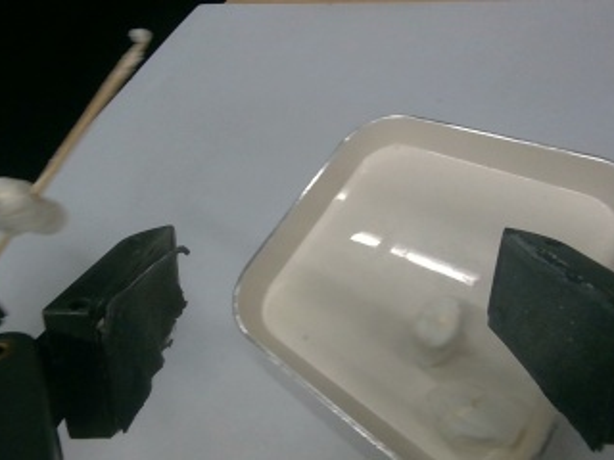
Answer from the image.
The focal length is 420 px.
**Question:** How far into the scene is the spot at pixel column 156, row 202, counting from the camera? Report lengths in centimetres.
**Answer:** approx. 32.0cm

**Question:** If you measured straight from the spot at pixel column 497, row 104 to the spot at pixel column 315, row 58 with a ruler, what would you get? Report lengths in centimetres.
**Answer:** approx. 15.5cm

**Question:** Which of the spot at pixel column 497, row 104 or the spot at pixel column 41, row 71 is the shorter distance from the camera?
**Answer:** the spot at pixel column 497, row 104

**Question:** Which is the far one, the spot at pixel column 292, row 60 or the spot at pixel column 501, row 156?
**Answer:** the spot at pixel column 292, row 60

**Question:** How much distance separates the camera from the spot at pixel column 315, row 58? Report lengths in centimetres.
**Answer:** approx. 33.7cm

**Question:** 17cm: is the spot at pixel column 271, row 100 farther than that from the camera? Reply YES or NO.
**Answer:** YES

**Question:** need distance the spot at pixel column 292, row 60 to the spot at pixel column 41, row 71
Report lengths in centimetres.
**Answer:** approx. 50.4cm

